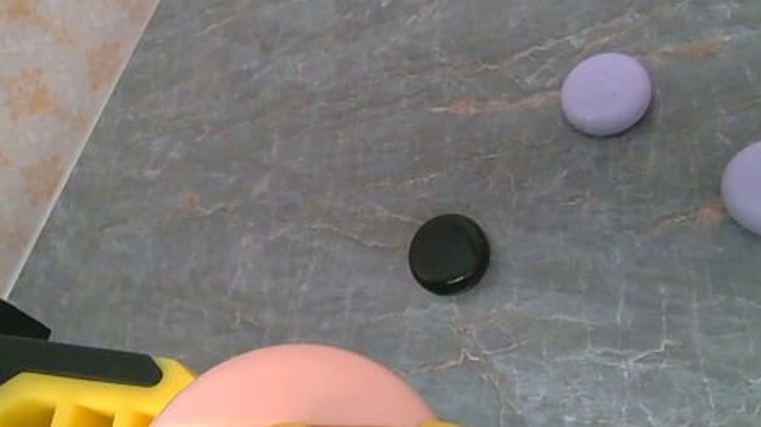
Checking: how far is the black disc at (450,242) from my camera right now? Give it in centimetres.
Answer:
37.5cm
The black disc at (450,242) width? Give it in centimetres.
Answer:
4.8cm
